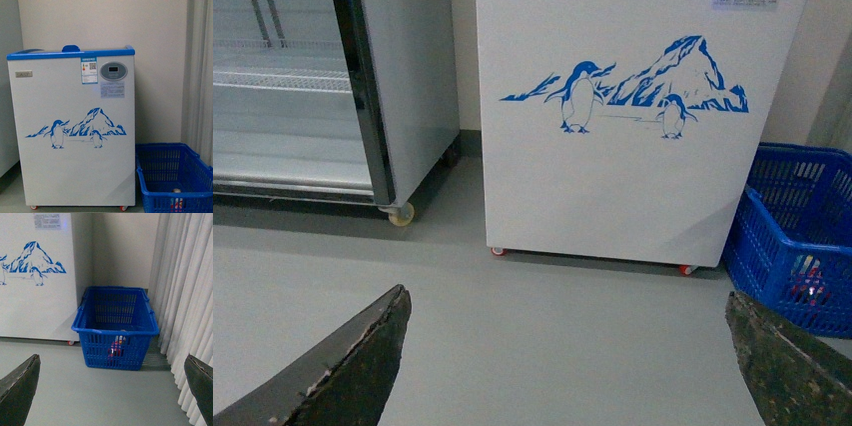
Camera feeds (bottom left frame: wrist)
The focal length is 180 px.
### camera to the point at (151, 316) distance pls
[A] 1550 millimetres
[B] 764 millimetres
[B]

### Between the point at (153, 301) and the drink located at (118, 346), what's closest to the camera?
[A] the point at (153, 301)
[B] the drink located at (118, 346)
[B]

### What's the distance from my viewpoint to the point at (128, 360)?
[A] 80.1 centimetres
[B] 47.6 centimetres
[A]

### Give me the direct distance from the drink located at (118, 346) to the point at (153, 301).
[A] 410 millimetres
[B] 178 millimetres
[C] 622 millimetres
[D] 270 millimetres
[A]

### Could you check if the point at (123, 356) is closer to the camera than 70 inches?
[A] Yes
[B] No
[A]

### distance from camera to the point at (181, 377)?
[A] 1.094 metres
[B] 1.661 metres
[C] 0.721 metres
[C]

